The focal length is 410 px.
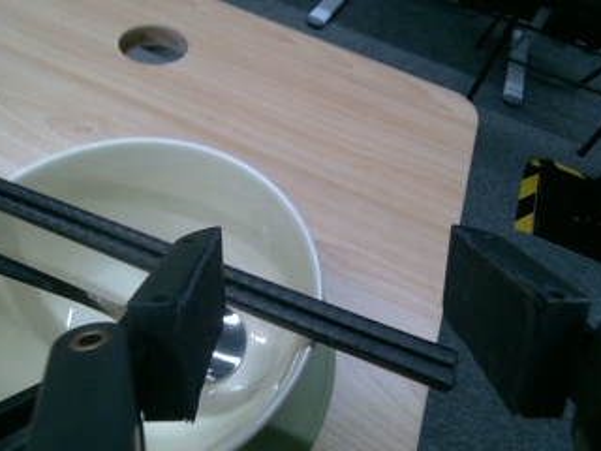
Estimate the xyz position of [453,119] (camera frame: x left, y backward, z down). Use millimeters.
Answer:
(-120, -320, -83)

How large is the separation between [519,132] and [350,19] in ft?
2.483

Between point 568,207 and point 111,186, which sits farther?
point 568,207

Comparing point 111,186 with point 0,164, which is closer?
point 111,186

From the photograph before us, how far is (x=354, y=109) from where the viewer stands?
304 mm

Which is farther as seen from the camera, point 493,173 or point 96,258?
point 493,173

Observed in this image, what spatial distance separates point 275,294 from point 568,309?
66mm

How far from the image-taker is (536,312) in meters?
0.067

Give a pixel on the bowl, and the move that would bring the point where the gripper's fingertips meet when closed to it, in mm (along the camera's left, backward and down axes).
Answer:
[278, 226], offset (17, -47, -6)

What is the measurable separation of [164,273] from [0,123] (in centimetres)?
23.4

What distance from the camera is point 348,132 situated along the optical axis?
0.950 feet

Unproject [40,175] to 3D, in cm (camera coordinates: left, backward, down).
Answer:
(9.4, -14.6, -1.8)

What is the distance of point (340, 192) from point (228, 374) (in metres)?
0.133

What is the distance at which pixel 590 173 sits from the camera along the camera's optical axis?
1376 millimetres

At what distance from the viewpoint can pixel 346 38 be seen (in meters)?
1.493

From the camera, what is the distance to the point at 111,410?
1.99 inches

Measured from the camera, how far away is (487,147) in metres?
1.347

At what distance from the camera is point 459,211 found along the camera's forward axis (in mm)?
267
